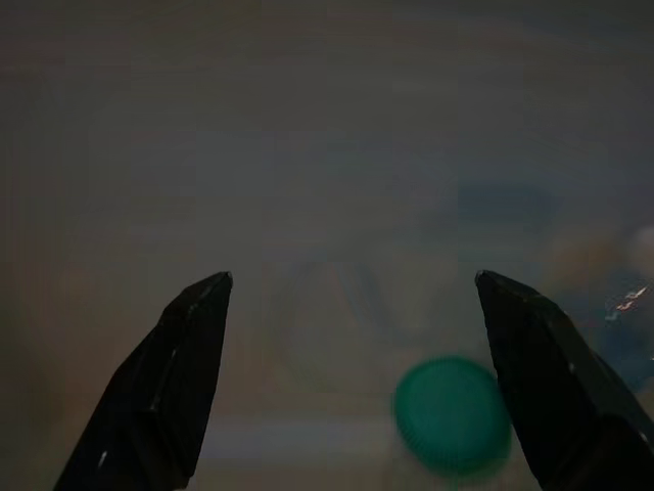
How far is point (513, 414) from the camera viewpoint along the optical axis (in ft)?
0.275

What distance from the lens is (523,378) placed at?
0.082 metres

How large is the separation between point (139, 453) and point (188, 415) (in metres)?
0.012

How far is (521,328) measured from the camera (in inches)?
3.34

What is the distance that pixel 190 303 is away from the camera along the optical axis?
0.086 metres

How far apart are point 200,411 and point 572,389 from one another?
0.069 meters

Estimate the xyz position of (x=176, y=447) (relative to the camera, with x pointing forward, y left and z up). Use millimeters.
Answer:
(73, 27, -36)

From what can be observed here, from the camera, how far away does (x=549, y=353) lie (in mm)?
76

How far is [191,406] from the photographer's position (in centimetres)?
7.9

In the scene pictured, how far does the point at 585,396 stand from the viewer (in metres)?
0.066

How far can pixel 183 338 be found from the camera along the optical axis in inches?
3.04

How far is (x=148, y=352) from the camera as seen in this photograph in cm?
7.4

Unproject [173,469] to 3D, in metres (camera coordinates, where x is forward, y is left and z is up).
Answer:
(0.074, 0.028, -0.040)

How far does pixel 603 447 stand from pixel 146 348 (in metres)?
0.077

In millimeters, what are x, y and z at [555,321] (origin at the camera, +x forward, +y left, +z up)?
(79, -43, -15)
